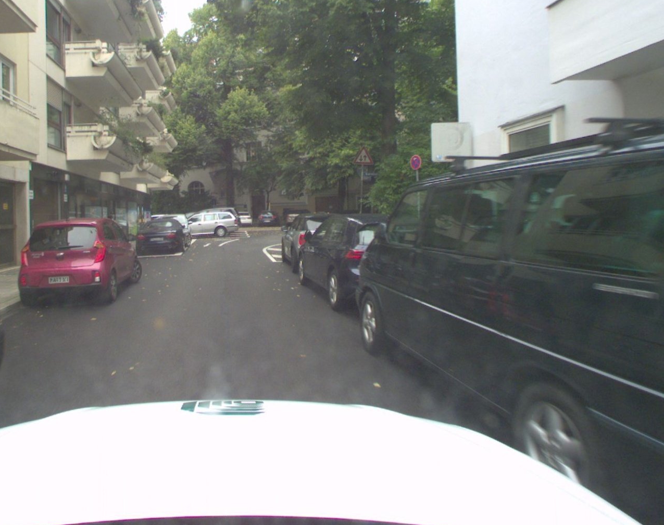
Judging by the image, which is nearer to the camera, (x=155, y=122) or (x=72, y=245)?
(x=72, y=245)

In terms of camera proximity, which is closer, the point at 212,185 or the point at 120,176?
the point at 120,176

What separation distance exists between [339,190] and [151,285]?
3681 centimetres

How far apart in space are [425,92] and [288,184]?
2248 cm

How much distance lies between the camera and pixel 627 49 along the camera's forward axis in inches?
256

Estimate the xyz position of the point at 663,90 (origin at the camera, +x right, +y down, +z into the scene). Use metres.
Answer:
(4.44, -2.38, 8.03)

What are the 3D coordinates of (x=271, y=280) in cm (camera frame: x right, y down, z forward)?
(-132, 40, 1063)

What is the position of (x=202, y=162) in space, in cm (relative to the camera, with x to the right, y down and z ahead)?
(-1267, -959, 4762)

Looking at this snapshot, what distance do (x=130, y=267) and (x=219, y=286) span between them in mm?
1913

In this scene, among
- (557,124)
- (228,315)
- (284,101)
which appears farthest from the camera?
(284,101)

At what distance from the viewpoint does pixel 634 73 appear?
7.71 metres

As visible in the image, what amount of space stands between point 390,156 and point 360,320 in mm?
12429

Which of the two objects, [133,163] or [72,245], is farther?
[133,163]

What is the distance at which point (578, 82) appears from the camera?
858cm

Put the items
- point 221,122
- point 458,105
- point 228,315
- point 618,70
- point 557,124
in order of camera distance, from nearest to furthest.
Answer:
point 228,315, point 618,70, point 557,124, point 458,105, point 221,122

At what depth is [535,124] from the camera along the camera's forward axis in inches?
377

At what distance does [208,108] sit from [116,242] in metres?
36.9

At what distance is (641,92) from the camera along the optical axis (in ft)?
26.1

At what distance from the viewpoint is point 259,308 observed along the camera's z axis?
7.66m

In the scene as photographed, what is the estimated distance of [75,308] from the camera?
7.63 metres

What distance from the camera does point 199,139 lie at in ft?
135

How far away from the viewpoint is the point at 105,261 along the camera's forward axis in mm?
8005

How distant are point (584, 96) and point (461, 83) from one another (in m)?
3.96
